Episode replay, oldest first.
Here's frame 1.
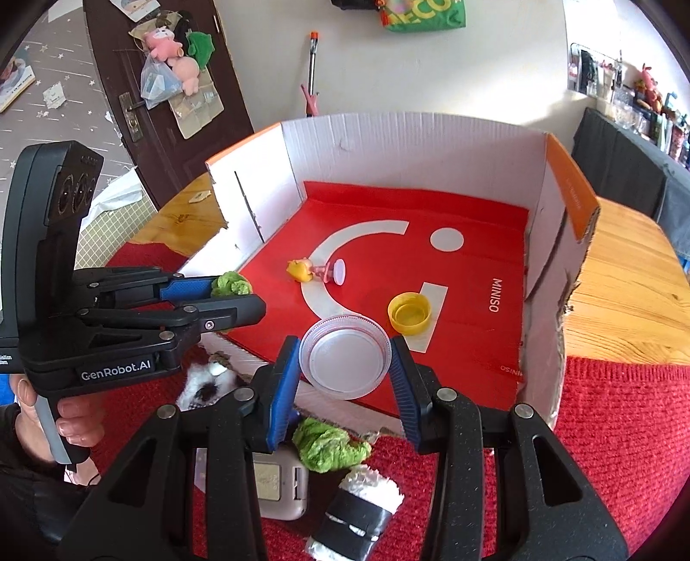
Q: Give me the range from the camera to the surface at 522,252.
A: Maybe 202 millimetres.
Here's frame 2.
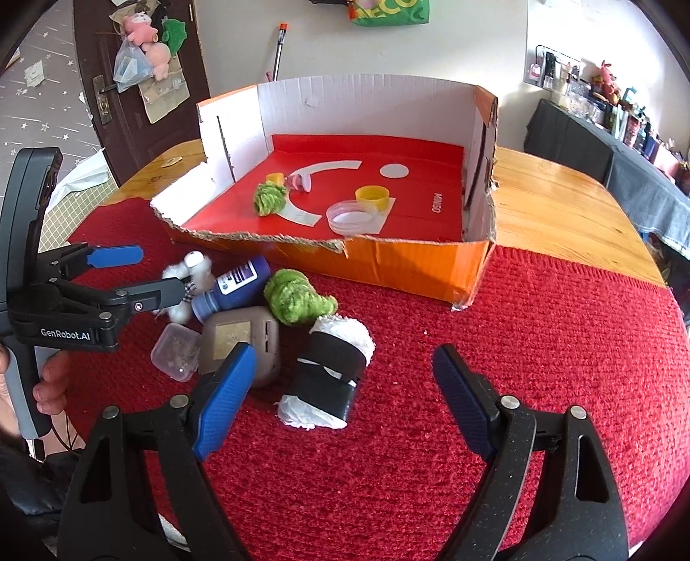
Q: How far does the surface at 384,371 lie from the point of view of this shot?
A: 136 millimetres.
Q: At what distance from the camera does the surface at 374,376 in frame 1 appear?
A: Somewhere near 108 millimetres.
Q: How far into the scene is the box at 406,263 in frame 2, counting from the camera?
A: Maybe 133 millimetres.
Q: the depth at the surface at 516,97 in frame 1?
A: Around 761 millimetres.
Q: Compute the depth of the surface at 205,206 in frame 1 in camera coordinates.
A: Looks like 416 millimetres.
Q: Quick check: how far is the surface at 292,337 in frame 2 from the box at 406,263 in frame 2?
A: Roughly 78 millimetres.
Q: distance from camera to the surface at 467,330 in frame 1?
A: I'd say 168 millimetres.
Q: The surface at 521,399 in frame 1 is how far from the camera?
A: The surface at 521,399 in frame 1 sits about 116 millimetres away.
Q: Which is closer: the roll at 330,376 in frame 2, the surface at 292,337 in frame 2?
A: The roll at 330,376 in frame 2 is nearer.
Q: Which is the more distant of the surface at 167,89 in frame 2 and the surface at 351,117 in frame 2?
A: My answer is the surface at 167,89 in frame 2.
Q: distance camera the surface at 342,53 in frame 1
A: 939 millimetres from the camera.
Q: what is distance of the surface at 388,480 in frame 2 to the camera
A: It's about 96 millimetres away.
